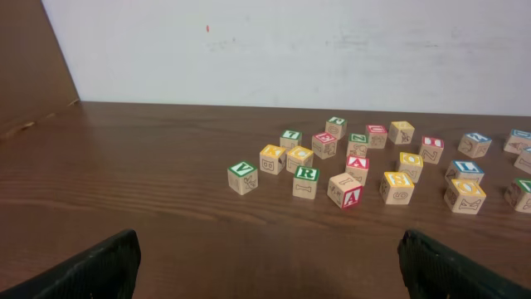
Once the image is turned upside down by a half-turn rotation, is the block @ (242, 171) on the left or right of the cube @ (465, 195)? -> right
If I crop a thin strip at a time from the right side, which of the cube @ (465, 195) or the block @ (242, 171) stays in the picture longer? -> the block
